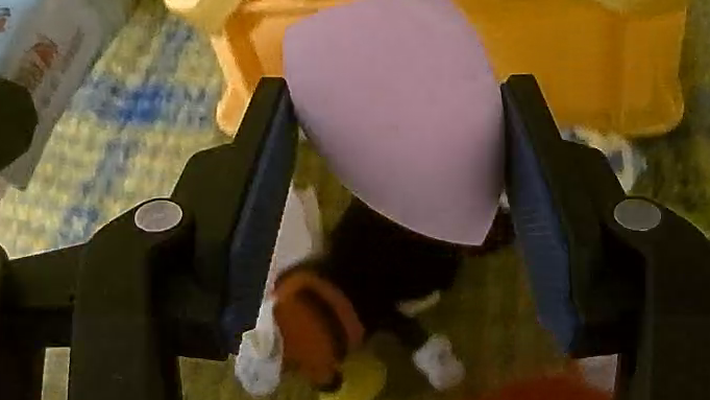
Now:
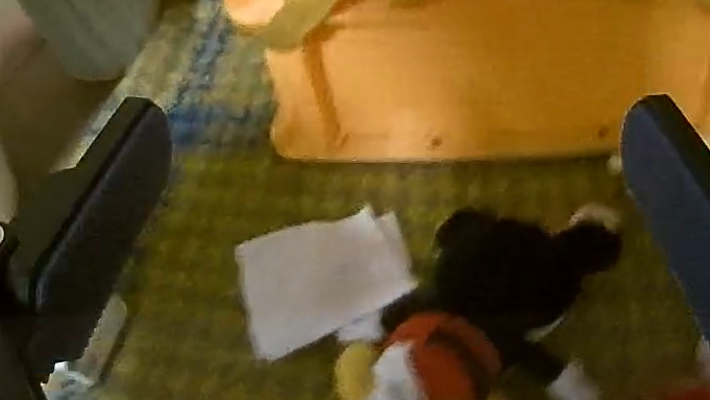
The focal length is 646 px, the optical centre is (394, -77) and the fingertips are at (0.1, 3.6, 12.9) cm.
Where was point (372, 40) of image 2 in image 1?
[288, 27]
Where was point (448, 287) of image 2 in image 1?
[336, 255]
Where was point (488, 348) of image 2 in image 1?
[349, 311]
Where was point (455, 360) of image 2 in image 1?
[317, 318]
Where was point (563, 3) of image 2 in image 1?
out of view
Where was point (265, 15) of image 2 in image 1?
[192, 2]
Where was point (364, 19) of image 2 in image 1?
[279, 7]
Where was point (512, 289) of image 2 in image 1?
[394, 261]
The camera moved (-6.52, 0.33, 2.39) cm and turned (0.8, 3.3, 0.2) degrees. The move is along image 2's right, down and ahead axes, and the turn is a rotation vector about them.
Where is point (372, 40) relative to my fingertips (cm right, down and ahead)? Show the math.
Same point in image 1: (288, 27)
Lens distortion: small
Corrected for the turn = (288, 27) rotated by (-0.8, -3.3, -0.2) degrees = (249, 38)
Shift in x = 249 - 372 = -123 px
Pixels from centre = 249 - 394 = -145 px
Depth = (focal length * move right - pixels from centre * move ahead) / shift = (646 * (-6.52) - (-145) * 2.39) / (-123) = (-4211.92 - (-346.55)) / (-123) = -3865.37 / (-123) = 31.4 cm
Right of the camera = (x - centre x) * depth / focal length = (372 - 394) * 31.4 / 646 = -1.1 cm
Down from the camera = (y - centre y) * depth / focal length = (40 - (-77)) * 31.4 / 646 = 5.7 cm
Offset = (right, down, depth) - fingertips = (-1.1, 5.7, 31.4) - (0.1, 3.6, 12.9) = (-1.2, 2.1, 18.5) cm
Between the fingers? no
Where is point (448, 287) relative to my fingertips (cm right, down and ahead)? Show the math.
Same point in image 1: (336, 255)
Lens distortion: too large to triangulate
Depth by eye ≈ 23.4 cm
Right of the camera ≈ 2.2 cm
Down from the camera ≈ 14.9 cm
Offset = (right, down, depth) - fingertips = (2.2, 14.9, 23.4) - (0.1, 3.6, 12.9) = (2.1, 11.3, 10.5) cm
Between the fingers? no
